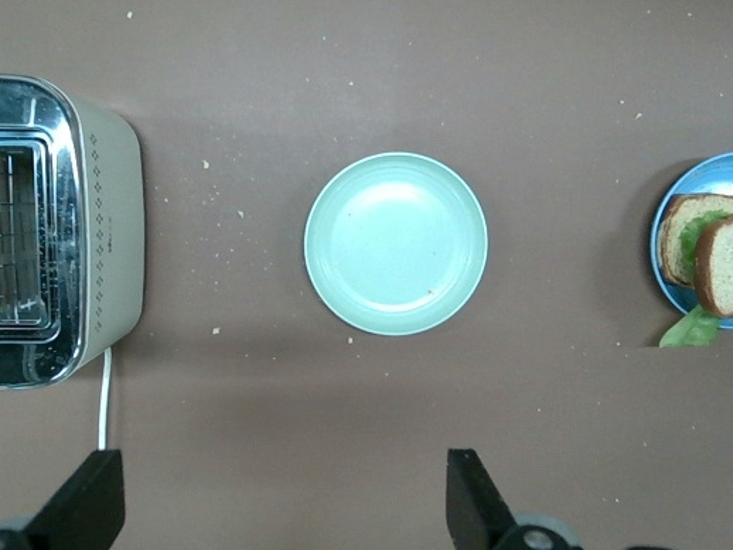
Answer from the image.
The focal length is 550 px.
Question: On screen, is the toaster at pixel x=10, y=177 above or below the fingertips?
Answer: Above.

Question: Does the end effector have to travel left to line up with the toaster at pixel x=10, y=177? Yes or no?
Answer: Yes.

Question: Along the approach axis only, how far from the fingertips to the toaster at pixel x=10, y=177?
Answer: Approximately 0.284 m.

